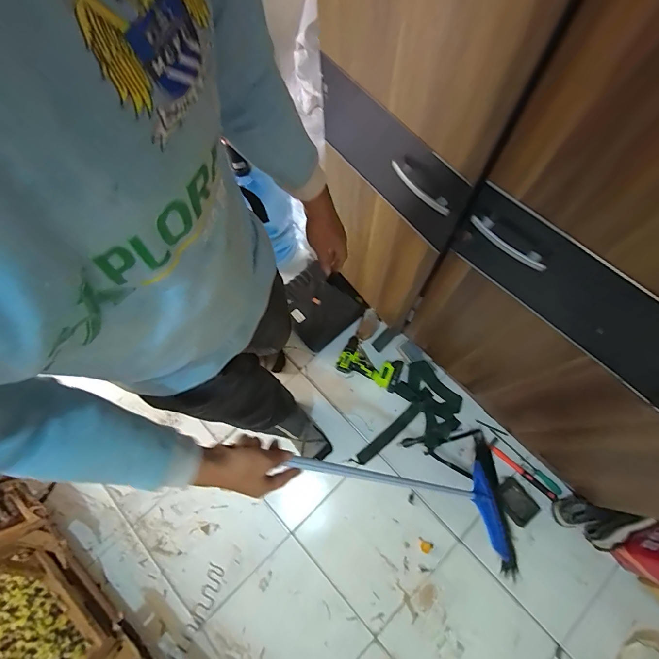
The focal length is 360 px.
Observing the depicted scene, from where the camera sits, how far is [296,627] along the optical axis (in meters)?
1.111

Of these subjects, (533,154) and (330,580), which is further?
(330,580)

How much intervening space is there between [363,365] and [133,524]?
969 mm

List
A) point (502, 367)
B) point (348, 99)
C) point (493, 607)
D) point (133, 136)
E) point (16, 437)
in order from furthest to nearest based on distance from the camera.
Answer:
point (493, 607), point (502, 367), point (348, 99), point (16, 437), point (133, 136)

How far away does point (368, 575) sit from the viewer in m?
1.156

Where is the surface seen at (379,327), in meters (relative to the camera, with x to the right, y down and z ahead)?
(0.199, -0.009, 1.418)

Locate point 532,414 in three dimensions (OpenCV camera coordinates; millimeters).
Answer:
(570, 238, 1008)

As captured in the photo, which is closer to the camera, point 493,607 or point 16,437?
point 16,437

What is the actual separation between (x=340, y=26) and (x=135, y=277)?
570 mm

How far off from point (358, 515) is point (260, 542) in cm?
33.9

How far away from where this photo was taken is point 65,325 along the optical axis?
22.9cm

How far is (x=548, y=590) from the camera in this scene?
3.697 ft

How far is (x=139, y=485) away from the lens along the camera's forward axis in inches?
16.96

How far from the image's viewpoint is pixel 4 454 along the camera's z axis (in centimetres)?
32.4

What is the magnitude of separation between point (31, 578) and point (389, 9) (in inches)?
63.50

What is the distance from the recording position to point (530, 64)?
1.419 ft

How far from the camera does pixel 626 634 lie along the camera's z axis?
1062 millimetres

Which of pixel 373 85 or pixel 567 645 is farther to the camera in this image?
pixel 567 645

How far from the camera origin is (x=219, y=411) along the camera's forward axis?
698 mm

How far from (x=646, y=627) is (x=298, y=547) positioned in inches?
42.07

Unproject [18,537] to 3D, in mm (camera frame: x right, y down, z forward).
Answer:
(-868, 581, 1000)

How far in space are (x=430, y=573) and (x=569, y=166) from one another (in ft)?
3.914

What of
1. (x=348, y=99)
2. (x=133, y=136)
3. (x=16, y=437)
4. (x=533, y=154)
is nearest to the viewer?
(x=133, y=136)
